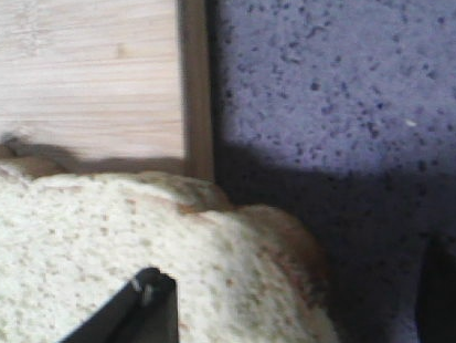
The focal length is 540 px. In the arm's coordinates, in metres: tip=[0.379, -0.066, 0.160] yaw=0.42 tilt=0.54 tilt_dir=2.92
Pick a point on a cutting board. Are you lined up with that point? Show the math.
Cutting board: pixel (71, 44)
Going straight down, the gripper lands at: (343, 270)
Gap right in the image: about -0.095 m
Gap up in the image: about 0.067 m
Image right, in the arm's axes = (cos(yaw), sin(yaw)) = (cos(0.42), sin(0.42)) = (0.913, 0.408)
Image up, in the arm's axes = (-sin(yaw), cos(yaw)) = (-0.408, 0.913)
Move = gap right * image right + gap up * image up = -0.095 * (0.913, 0.408) + 0.067 * (-0.408, 0.913) = (-0.114, 0.022) m
Target = tip + move = (0.379, -0.066) + (-0.114, 0.022) = (0.265, -0.044) m
Length of the move = sqrt((-0.114)^2 + 0.022^2) = 0.116 m
Lined up (within 0.02 m)? 0.116 >= 0.02, so no
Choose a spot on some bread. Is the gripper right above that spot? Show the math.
Bread: pixel (49, 239)
Going straight down, the gripper lands at: (343, 270)
Gap right in the image: about -0.092 m
Gap up in the image: about 0.005 m
Image right, in the arm's axes = (cos(yaw), sin(yaw)) = (cos(0.42), sin(0.42)) = (0.913, 0.408)
Image up, in the arm's axes = (-sin(yaw), cos(yaw)) = (-0.408, 0.913)
Move = gap right * image right + gap up * image up = -0.092 * (0.913, 0.408) + 0.005 * (-0.408, 0.913) = (-0.086, -0.033) m
Target = tip + move = (0.379, -0.066) + (-0.086, -0.033) = (0.293, -0.099) m
Length of the move = sqrt((-0.086)^2 + (-0.033)^2) = 0.092 m
Lined up (within 0.02 m)? 0.092 >= 0.02, so no
